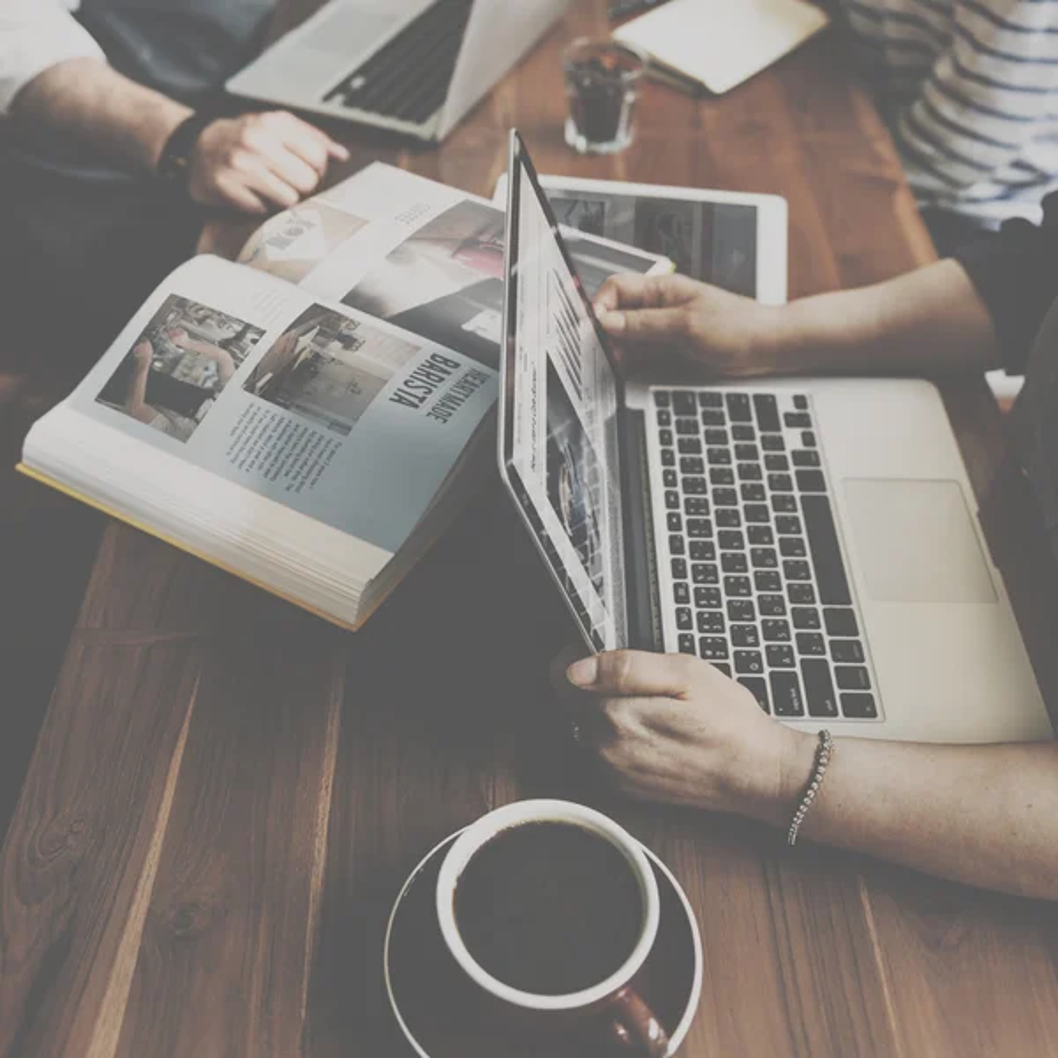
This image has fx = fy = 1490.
Relative to the camera, the white coffee cup sits at a depth of 63 cm.
The camera sees point (663, 476) at a depth of 91 cm.
The distance from the camera to the open magazine is 86 cm.
The white tablet appears at a camera distance of 106 cm.
The depth offset of point (73, 461) relative to point (967, 840) is 12 cm.
The distance from the camera to the open laptop seen at (753, 519) is 89 cm.
The picture puts point (993, 468) at a depth of 93 cm.
